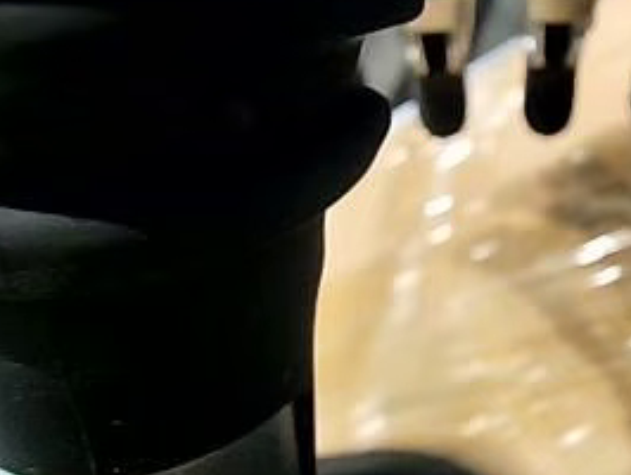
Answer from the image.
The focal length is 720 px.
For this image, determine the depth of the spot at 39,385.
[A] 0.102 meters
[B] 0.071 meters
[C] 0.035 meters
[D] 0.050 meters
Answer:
[B] 0.071 meters
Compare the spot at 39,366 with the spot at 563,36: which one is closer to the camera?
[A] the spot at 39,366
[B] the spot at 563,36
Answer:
[A] the spot at 39,366
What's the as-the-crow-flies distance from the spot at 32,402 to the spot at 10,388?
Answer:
0.002 meters
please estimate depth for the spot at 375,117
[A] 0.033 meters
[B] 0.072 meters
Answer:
[B] 0.072 meters
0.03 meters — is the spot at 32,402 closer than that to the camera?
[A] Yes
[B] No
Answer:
[B] No
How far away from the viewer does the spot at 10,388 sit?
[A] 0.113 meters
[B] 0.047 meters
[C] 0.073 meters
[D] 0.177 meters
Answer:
[C] 0.073 meters
